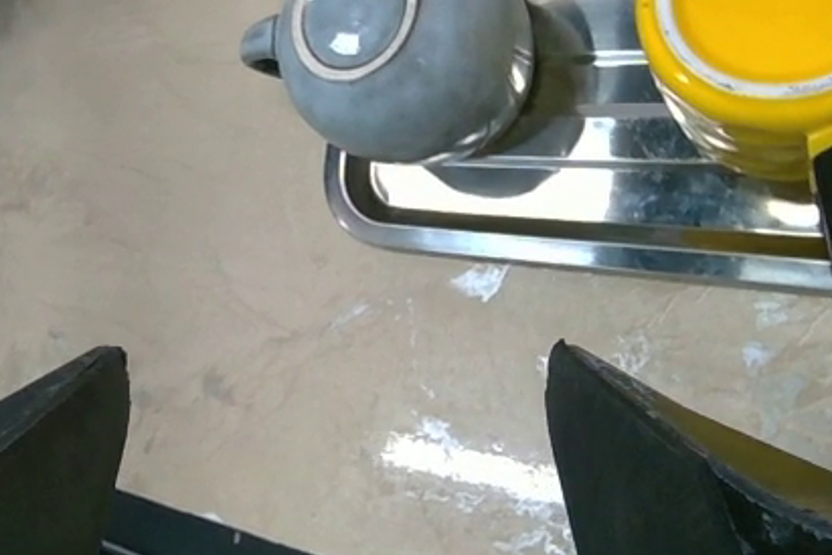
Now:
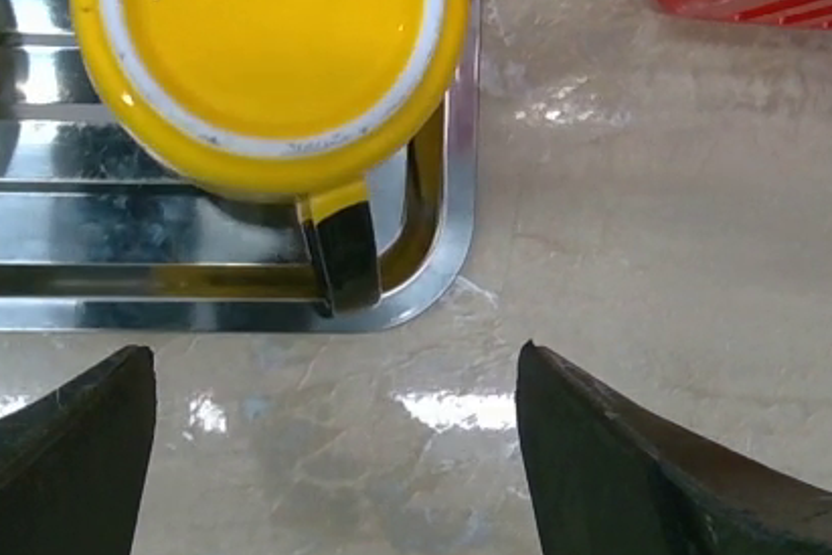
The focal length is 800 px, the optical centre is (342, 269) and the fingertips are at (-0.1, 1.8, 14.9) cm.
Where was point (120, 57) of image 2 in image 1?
[665, 33]
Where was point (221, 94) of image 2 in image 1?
[738, 54]
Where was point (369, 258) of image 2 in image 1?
out of view
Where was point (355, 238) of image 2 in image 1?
out of view
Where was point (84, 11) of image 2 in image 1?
[643, 6]
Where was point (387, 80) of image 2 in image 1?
out of view
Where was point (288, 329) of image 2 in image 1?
[792, 285]
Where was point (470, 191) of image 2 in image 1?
out of view
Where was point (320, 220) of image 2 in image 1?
[815, 155]
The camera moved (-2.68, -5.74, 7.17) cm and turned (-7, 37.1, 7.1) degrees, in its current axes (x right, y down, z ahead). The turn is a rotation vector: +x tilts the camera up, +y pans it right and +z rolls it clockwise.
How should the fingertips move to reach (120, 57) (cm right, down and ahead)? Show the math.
In image 1: (665, 33)
Lens distortion: small
Without the rotation = (665, 33) rotated by (7, -37.1, -7.1) degrees = (90, -78)
Shift in y = -78 − 57 = -135 px
Pixels from centre = -78 − 269 = -347 px
Depth = (focal length × move down − pixels from centre × move ahead) ÷ shift = (800 × (-5.74) − (-347) × 7.17) ÷ (-135) = (-4592 − (-2487.99)) ÷ (-135) = -2104.01 ÷ (-135) = 15.6 cm
Right of the camera = (x − centre x) × depth ÷ focal length = (120 − 342) × 15.6 ÷ 800 = -4.3 cm
Down from the camera = (y − centre y) × depth ÷ focal length = (57 − 269) × 15.6 ÷ 800 = -4.1 cm
From the fingertips = (right, down, depth) − fingertips = (-4.3, -4.1, 15.6) − (-0.1, 1.8, 14.9) = (-4.2, -5.9, 0.7) cm
Between the fingers? no
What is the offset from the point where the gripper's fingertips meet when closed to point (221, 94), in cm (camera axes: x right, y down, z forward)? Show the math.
In image 1: (738, 54)
Lens distortion: small
Without the rotation = (738, 54) rotated by (7, -37.1, -7.1) degrees = (161, -49)
Shift in y = -49 − 94 = -143 px
Pixels from centre = -49 − 269 = -318 px
Depth = (focal length × move down − pixels from centre × move ahead) ÷ shift = (800 × (-5.74) − (-318) × 7.17) ÷ (-143) = (-4592 − (-2280.06)) ÷ (-143) = -2311.94 ÷ (-143) = 16.2 cm
Right of the camera = (x − centre x) × depth ÷ focal length = (221 − 342) × 16.2 ÷ 800 = -2.5 cm
Down from the camera = (y − centre y) × depth ÷ focal length = (94 − 269) × 16.2 ÷ 800 = -3.5 cm
From the fingertips = (right, down, depth) − fingertips = (-2.5, -3.5, 16.2) − (-0.1, 1.8, 14.9) = (-2.4, -5.3, 1.3) cm
Between the fingers? no
